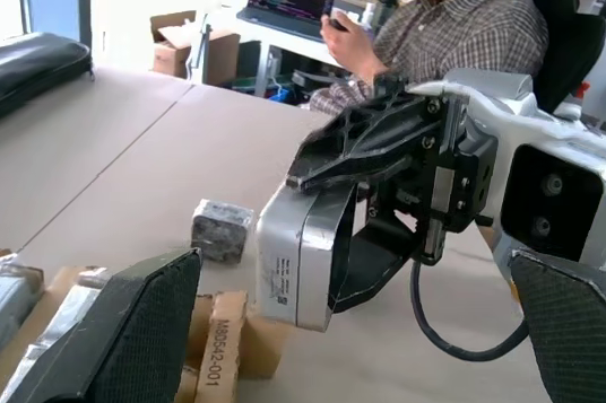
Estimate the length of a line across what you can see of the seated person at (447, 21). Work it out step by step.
Real size ≈ 41.5 cm
Opposite edges: (327, 45), (535, 5)
Size in pixels = √((535 - 327)² + (45 - 5)²) = 212 px
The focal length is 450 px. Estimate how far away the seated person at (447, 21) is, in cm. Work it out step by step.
Depth = focal length × real size / size in pixels = 450 × 41.5 / 212 = 88.1 cm
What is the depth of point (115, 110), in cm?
51.1
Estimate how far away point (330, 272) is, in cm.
12.2
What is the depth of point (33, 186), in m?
0.358
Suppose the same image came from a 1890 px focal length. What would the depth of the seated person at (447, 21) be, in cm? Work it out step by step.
Depth = focal length × real size / size in pixels = 1890 × 41.5 / 212 = 370.0 cm
